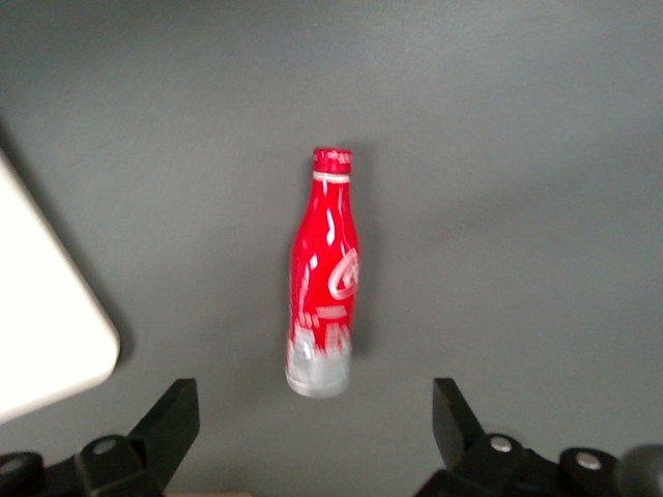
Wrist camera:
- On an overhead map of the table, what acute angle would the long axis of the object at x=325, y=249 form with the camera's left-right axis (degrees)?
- 86°.
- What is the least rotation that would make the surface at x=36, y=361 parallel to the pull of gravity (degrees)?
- 89°.
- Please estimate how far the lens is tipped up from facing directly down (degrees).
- 15°.
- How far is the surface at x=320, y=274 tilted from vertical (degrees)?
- 80°.
